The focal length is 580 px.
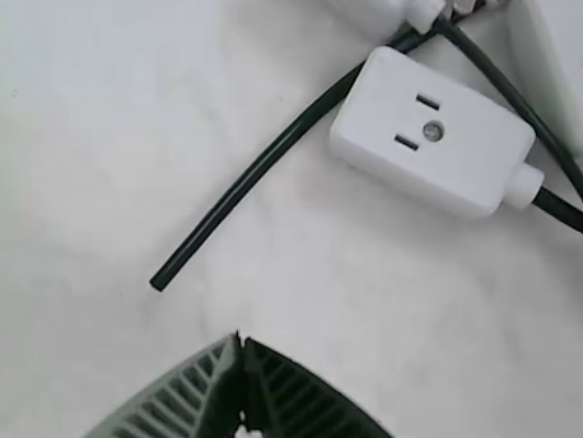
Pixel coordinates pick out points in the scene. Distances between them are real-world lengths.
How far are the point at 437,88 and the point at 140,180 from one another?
83 millimetres

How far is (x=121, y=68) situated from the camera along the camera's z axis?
0.16 m

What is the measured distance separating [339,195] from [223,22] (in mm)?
57

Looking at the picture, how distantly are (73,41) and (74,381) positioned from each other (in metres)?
0.10

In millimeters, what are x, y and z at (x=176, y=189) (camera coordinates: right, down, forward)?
(-33, -8, 163)

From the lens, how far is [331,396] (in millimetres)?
112

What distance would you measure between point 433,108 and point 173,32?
2.90 inches

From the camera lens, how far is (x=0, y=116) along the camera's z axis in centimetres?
16.6

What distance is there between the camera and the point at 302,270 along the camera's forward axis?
159mm

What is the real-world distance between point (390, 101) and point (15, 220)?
0.11 metres

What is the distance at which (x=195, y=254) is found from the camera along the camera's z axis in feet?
0.53

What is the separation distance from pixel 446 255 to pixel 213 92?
0.08 meters

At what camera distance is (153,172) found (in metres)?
0.16

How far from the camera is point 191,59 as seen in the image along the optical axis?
0.533ft

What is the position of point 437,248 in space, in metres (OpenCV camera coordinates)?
(0.039, 0.008, 0.157)

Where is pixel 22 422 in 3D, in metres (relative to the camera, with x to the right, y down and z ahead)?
(-0.079, 0.059, 0.164)

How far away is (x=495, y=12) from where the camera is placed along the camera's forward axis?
0.519 ft

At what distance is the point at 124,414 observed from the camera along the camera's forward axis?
10.3cm
